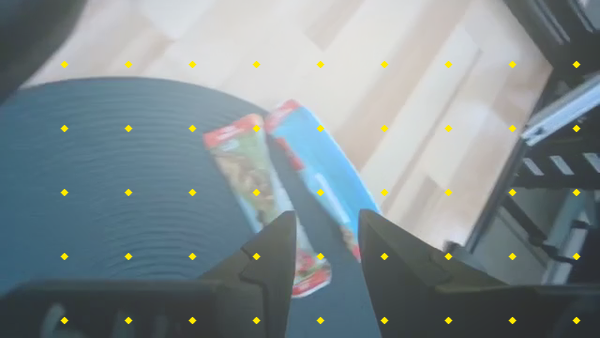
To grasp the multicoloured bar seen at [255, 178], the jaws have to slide left.
